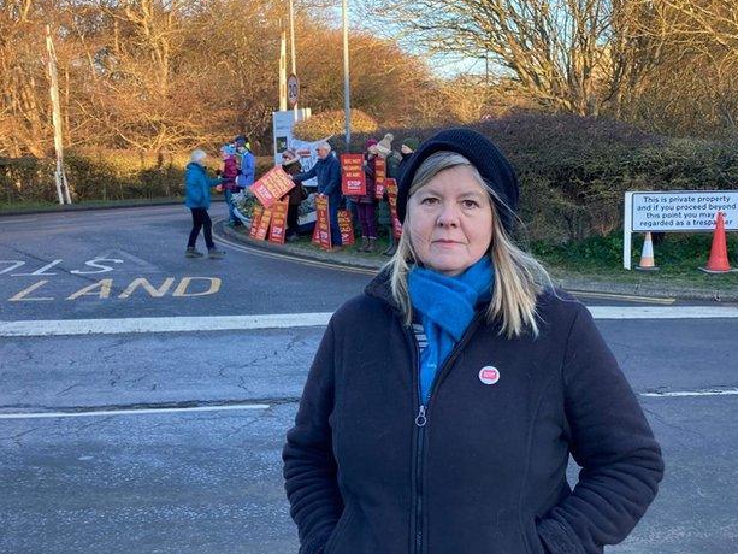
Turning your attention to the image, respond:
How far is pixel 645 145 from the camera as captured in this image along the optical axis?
44.2ft

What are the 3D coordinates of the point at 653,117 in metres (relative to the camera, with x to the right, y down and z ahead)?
(6.98, -3.91, 21.09)

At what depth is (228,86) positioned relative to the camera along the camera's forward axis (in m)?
39.3

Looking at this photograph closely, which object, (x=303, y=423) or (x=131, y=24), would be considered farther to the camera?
(x=131, y=24)

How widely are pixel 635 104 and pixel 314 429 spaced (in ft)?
70.1

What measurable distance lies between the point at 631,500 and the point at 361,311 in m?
0.74

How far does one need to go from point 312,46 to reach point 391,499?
40.9 m

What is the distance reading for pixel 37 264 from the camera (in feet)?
47.6

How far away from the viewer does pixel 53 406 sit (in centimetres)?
665

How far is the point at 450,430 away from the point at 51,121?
37.1m

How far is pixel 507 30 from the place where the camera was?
21.8 meters

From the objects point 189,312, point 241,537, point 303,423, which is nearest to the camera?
point 303,423

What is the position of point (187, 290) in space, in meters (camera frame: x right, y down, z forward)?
(-2.47, 0.19, 11.81)

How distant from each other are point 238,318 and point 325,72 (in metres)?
32.7

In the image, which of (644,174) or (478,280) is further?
(644,174)

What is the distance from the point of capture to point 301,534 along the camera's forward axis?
203 centimetres

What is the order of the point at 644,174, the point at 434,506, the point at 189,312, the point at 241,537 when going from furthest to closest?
the point at 644,174
the point at 189,312
the point at 241,537
the point at 434,506

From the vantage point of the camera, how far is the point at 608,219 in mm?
14072

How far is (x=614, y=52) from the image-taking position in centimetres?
2180

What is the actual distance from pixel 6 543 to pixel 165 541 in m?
0.78

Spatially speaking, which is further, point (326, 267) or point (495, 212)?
point (326, 267)

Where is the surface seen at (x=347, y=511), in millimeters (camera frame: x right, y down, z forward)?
(-48, 524, 1923)

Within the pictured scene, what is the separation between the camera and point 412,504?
5.80 ft
